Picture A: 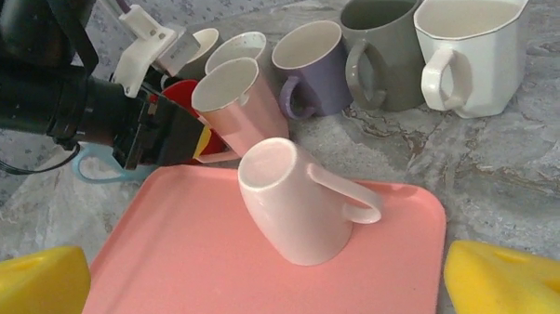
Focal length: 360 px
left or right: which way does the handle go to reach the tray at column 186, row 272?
Left

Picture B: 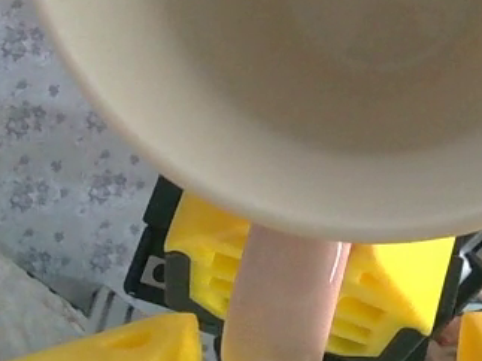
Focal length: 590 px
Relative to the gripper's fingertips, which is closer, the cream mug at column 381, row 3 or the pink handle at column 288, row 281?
The pink handle

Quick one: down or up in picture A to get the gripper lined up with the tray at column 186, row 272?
Down

